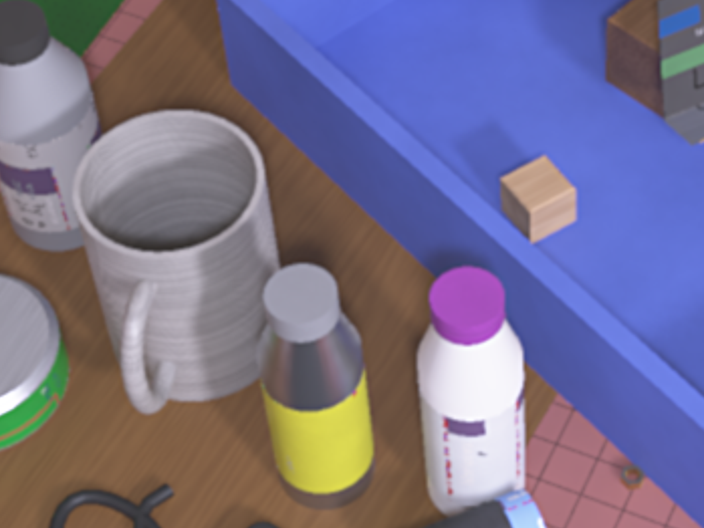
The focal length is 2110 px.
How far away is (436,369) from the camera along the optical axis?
0.862 m

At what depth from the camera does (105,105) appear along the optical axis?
111.0 centimetres

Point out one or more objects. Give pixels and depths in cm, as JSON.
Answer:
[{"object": "bottle", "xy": [35, 121], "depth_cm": 97.8}, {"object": "mug", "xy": [190, 291], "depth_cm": 92.5}]

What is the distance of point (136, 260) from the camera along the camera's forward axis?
910 millimetres

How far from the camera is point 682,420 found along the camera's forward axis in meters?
0.886

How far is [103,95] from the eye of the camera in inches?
43.86

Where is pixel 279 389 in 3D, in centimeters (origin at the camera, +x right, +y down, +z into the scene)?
(-3.0, 5.2, 88.2)

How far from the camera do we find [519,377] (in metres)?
0.874

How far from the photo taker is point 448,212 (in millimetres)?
969

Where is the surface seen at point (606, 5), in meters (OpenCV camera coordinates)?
(0.137, -0.140, 1.125)

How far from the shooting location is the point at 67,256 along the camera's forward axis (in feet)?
3.445
